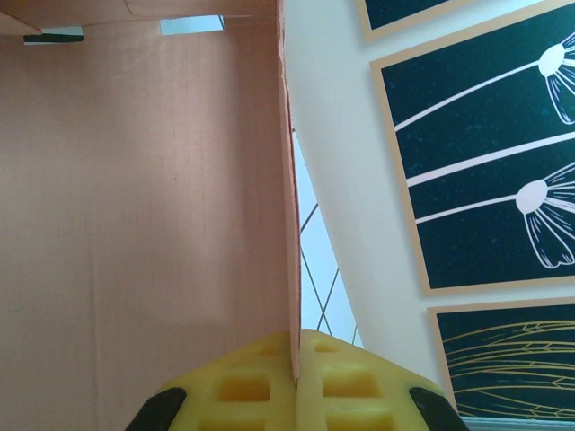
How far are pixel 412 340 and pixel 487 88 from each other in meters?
0.371

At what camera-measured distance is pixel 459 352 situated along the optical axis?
1.750 feet

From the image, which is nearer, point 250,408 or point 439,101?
point 250,408

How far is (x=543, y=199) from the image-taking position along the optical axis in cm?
41.7

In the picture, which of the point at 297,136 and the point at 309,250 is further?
the point at 297,136

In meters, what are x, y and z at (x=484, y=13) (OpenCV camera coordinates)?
(0.204, -0.212, 0.363)

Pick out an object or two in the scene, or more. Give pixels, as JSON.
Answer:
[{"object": "thin box panel", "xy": [145, 198]}]

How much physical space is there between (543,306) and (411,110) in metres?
0.316

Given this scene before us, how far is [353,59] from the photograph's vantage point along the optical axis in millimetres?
416

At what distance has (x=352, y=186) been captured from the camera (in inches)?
18.81

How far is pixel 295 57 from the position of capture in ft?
1.418

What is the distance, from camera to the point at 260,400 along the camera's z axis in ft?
0.229

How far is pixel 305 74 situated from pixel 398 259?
0.280 meters

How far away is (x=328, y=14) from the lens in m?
0.405

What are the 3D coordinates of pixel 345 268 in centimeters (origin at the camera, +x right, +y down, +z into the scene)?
(8.5, 7.2, 51.7)

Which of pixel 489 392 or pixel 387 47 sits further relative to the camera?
pixel 489 392

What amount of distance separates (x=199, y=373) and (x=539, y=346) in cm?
58.1

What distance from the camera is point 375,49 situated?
0.405m
